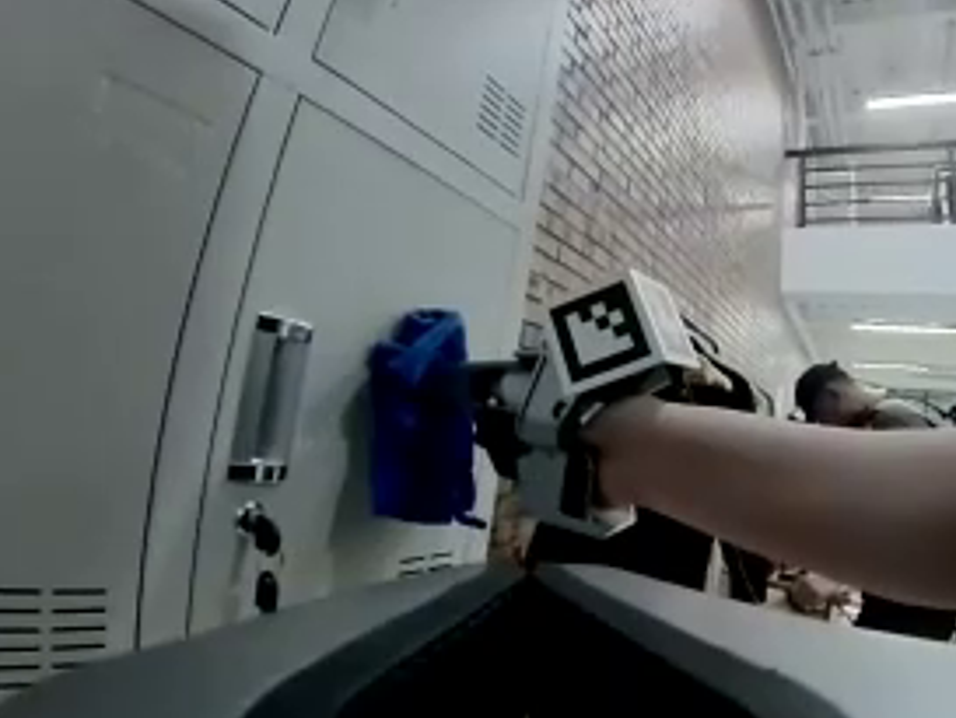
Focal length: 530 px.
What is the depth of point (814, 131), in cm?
486.2
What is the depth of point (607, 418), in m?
0.316
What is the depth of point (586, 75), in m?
1.542
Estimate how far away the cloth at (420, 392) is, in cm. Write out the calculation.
Actual size ≈ 16.3 cm
Edge pixels: (420, 309), (420, 523)
Size in pixels = 523 - 309 = 214 px
Depth = focal length * actual size / size in pixels = 530 * 16.3 / 214 = 40.4 cm
